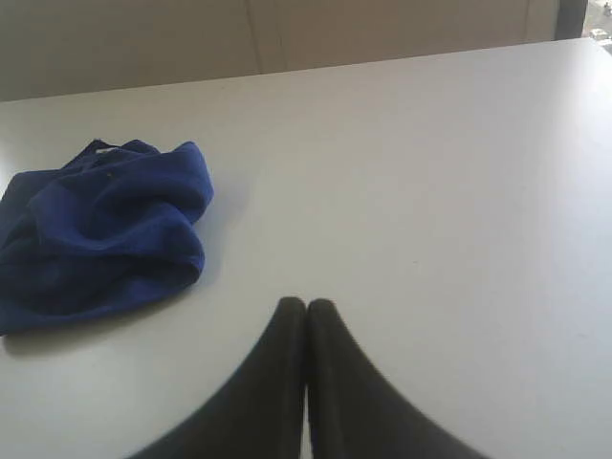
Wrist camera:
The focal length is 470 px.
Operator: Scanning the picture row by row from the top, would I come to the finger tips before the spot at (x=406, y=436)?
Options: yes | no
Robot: yes
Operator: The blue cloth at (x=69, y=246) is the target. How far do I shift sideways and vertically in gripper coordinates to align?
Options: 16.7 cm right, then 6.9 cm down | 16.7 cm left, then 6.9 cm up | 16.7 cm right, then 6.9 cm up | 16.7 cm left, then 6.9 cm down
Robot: 16.7 cm left, then 6.9 cm down
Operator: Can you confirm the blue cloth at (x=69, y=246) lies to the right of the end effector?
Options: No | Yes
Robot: No
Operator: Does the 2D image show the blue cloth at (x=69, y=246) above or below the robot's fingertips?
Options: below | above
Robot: above
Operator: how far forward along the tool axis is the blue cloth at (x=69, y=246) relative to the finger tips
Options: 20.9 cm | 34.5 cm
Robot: 20.9 cm
